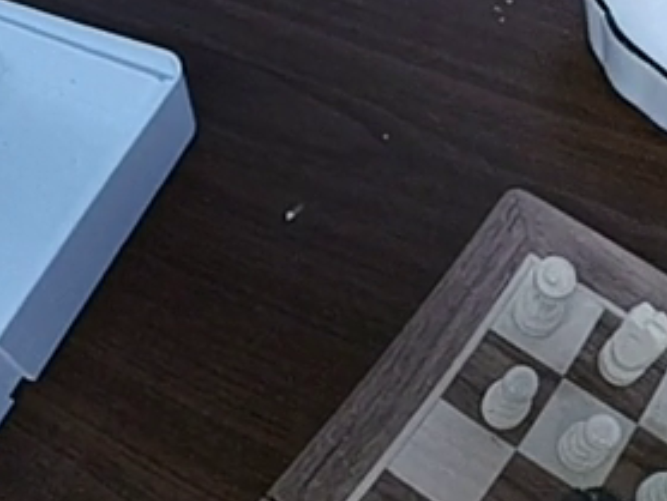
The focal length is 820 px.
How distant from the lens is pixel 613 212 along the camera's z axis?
322 millimetres

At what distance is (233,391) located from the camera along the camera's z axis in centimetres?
29.2

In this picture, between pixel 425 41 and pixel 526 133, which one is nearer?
pixel 526 133

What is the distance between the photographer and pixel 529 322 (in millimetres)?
267

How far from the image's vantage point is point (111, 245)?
30.6cm

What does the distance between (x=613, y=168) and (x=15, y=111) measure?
0.867ft

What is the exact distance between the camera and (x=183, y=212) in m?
0.326

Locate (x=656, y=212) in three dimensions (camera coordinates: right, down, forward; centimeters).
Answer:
(13.4, -1.2, 32.2)

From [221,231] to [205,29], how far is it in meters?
0.110

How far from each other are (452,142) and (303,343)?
107 millimetres

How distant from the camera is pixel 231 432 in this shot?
0.285m

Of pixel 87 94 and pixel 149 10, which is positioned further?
pixel 149 10

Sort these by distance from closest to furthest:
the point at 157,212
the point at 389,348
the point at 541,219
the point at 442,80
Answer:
the point at 389,348 → the point at 541,219 → the point at 157,212 → the point at 442,80

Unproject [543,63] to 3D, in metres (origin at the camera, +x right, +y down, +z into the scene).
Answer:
(0.097, -0.082, 0.358)

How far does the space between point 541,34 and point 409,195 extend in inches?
4.30

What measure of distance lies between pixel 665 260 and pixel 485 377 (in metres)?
0.101

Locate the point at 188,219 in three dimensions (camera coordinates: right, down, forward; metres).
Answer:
(-0.058, -0.012, 0.324)

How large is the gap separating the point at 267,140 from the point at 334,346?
3.79 inches

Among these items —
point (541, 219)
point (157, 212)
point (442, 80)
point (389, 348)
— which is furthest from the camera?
point (442, 80)

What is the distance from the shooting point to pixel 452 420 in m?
0.260

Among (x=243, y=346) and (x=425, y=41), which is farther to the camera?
(x=425, y=41)

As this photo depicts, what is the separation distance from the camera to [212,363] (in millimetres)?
296

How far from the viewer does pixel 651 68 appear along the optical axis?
30.4 centimetres
